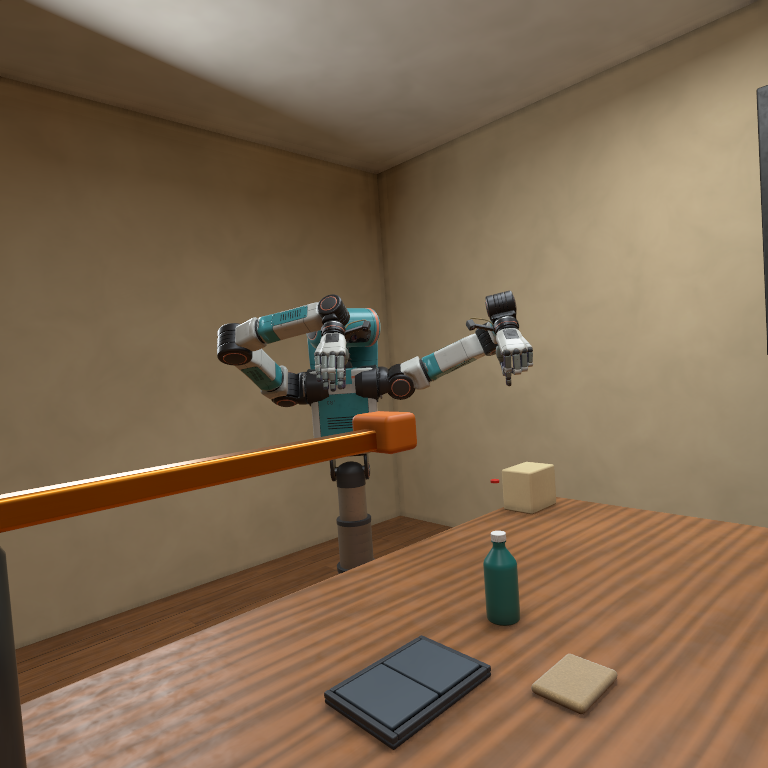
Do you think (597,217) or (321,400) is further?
(597,217)

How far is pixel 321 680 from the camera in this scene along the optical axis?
103.1 centimetres

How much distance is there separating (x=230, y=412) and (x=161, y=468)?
3325mm

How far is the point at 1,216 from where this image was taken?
9.445 ft

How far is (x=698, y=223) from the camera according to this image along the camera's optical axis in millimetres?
2963

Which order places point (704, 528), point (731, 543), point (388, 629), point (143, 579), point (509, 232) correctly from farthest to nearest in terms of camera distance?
point (509, 232)
point (143, 579)
point (704, 528)
point (731, 543)
point (388, 629)

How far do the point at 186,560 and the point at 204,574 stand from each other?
174 mm

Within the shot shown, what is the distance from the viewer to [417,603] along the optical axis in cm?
133.0

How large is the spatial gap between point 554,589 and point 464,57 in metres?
2.899

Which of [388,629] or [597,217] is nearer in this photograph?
[388,629]

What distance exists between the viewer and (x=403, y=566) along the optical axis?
1.577 metres

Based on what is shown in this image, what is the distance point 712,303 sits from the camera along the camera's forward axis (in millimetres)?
2943

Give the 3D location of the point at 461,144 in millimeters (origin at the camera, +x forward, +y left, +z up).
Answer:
(4085, -594, 1836)

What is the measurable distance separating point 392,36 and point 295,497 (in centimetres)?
309.6

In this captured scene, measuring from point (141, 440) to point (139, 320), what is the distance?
2.479 ft

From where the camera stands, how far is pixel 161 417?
3439 mm

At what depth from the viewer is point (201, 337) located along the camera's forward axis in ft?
11.919

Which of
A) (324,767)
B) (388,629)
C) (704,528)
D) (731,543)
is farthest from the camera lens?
(704,528)

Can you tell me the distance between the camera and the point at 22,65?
9.204ft

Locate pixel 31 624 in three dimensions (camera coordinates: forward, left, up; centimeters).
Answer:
(293.5, 194.2, -132.5)

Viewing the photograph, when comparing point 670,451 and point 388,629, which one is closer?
point 388,629

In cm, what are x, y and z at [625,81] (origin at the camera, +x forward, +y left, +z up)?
(318.4, -144.3, 180.8)

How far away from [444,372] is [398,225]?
317.3 cm
